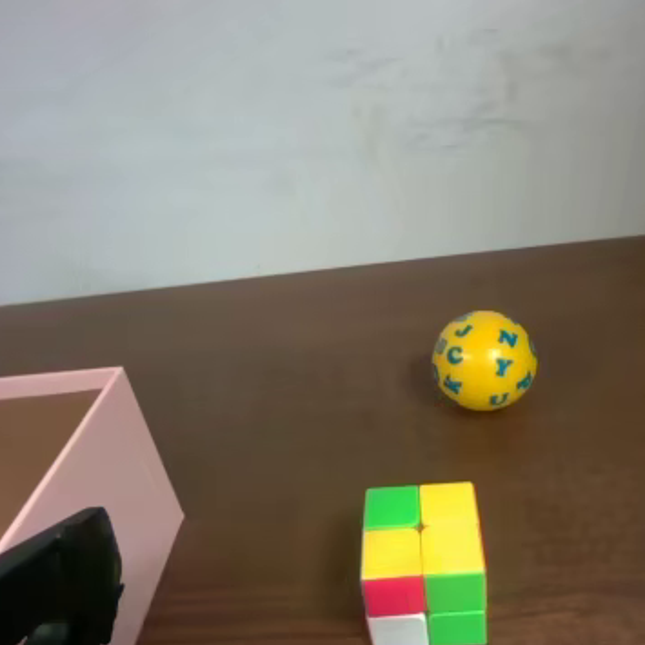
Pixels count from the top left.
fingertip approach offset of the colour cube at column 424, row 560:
102 mm
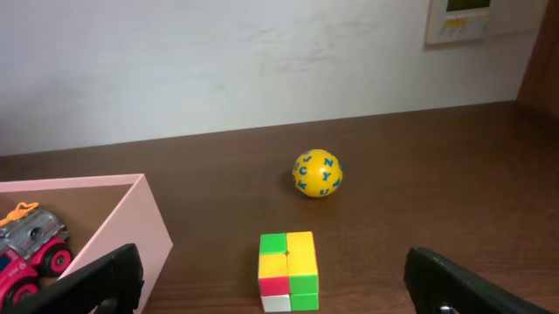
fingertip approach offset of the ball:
243 mm
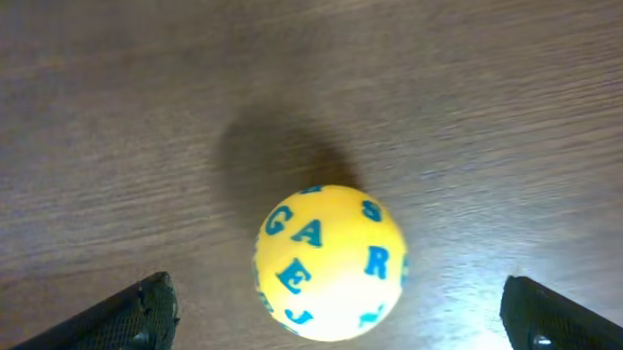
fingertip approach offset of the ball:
29 mm
